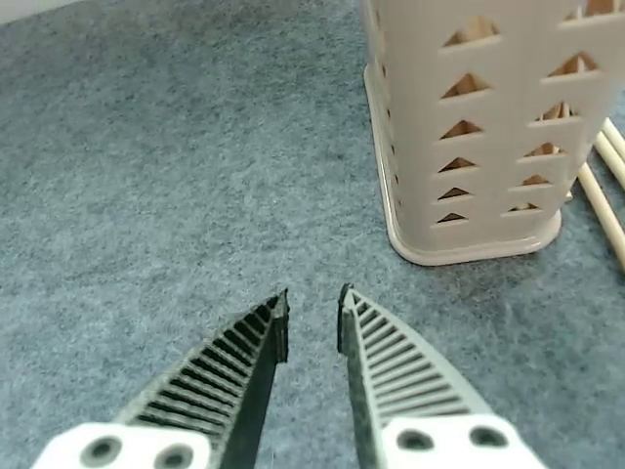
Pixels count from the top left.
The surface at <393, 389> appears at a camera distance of nine centimetres.
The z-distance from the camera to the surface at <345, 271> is twenty centimetres.
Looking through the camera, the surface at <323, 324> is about nineteen centimetres away.
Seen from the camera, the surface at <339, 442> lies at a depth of sixteen centimetres.
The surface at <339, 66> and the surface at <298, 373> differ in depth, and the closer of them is the surface at <298, 373>.
